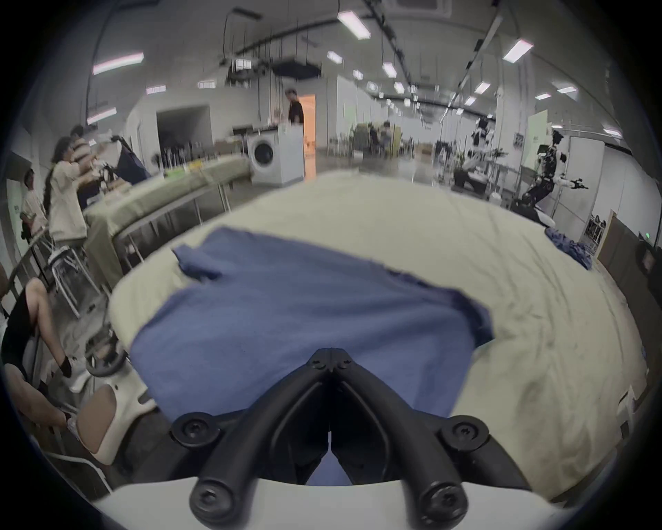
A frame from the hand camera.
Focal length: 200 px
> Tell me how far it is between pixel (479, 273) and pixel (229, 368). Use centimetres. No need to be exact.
40 cm
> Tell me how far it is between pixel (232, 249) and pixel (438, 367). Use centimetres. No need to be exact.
34 cm
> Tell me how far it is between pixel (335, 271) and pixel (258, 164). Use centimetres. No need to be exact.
268 cm
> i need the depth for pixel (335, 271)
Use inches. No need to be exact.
10 in
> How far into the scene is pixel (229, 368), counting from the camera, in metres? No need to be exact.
0.15 m
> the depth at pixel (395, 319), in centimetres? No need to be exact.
19 cm
